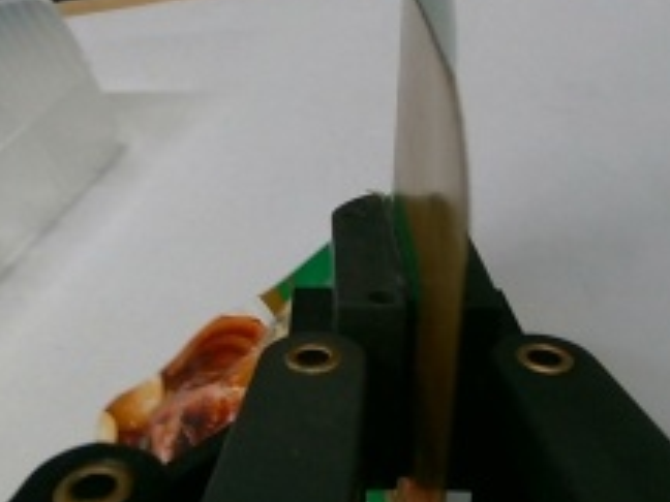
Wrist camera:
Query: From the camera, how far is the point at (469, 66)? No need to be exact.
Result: 13 inches
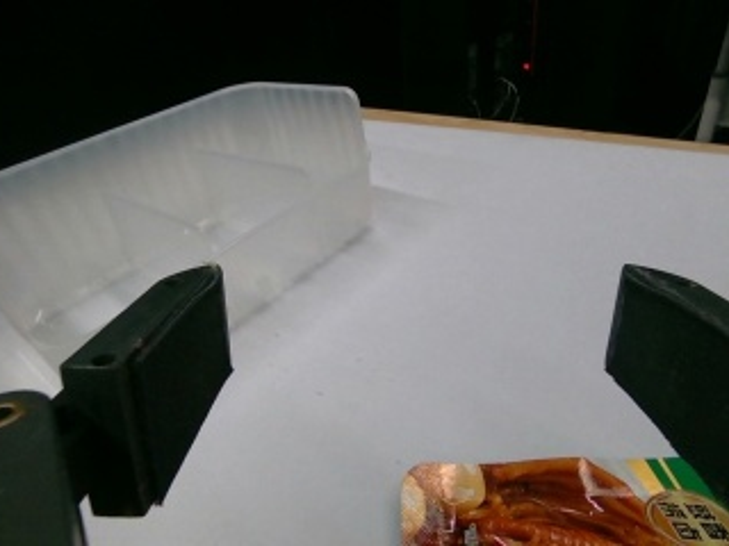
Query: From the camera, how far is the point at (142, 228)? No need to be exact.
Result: 12 inches
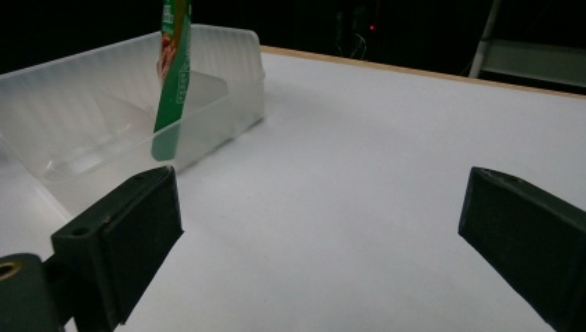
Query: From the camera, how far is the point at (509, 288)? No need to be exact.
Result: 7 inches
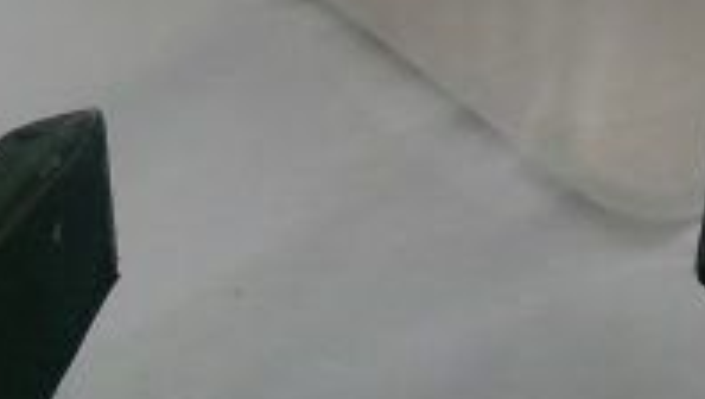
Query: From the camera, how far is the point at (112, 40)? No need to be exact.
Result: 10 inches
